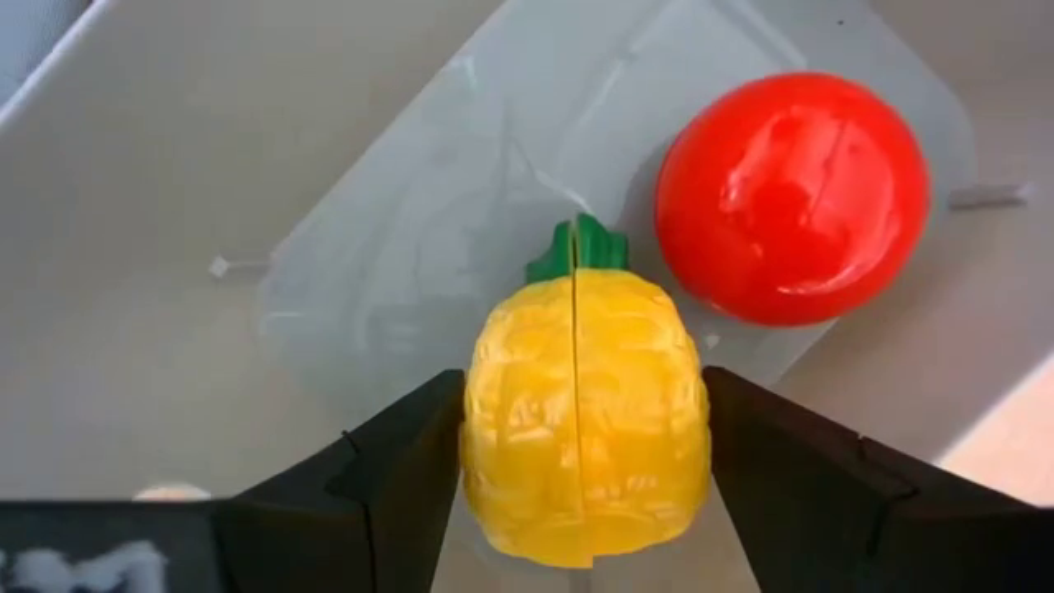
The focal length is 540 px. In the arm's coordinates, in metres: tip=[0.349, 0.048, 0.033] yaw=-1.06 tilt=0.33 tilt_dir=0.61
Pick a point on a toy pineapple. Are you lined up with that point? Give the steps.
Toy pineapple: at (580, 412)
Spot straight below the gripper: (584, 389)
Offset right in the picture ≈ -0.003 m
Offset up in the picture ≈ 0.001 m
Picture right, in the arm's axes = (cos(yaw), sin(yaw)) = (cos(-1.06), sin(-1.06)) = (0.489, -0.872)
Picture up, in the arm's axes = (-sin(yaw), cos(yaw)) = (0.872, 0.489)
Move = offset right × picture right + offset up × picture up = -0.003 × (0.489, -0.872) + 0.001 × (0.872, 0.489) = (-0.001, 0.003) m
New position = tip + move = (0.349, 0.048) + (-0.001, 0.003) = (0.348, 0.051) m
Length of the move = √((-0.001)² + 0.003²) = 0.003 m
Lined up (within 0.02 m)? 0.003 < 0.02, so yes
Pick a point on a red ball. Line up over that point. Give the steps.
Red ball: at (791, 195)
Spot straight below the gripper: (584, 389)
Offset right in the picture ≈ 0.038 m
Offset up in the picture ≈ 0.039 m
Picture right, in the arm's axes = (cos(yaw), sin(yaw)) = (cos(-1.06), sin(-1.06)) = (0.489, -0.872)
Picture up, in the arm's axes = (-sin(yaw), cos(yaw)) = (0.872, 0.489)
Move = offset right × picture right + offset up × picture up = 0.038 × (0.489, -0.872) + 0.039 × (0.872, 0.489) = (0.053, -0.014) m
New position = tip + move = (0.349, 0.048) + (0.053, -0.014) = (0.402, 0.034) m
Length of the move = √(0.053² + (-0.014)²) = 0.055 m
Already lined up (within 0.02 m)? 0.055 ≥ 0.02, so no
